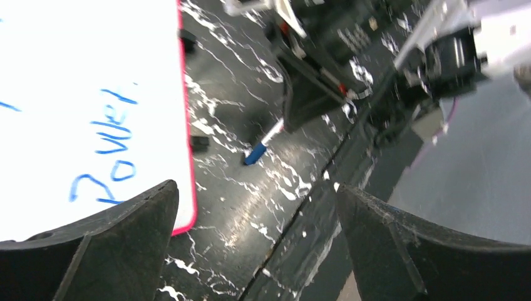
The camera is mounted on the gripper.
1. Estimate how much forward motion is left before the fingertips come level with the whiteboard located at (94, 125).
7.9 cm
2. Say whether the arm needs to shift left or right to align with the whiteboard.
Left
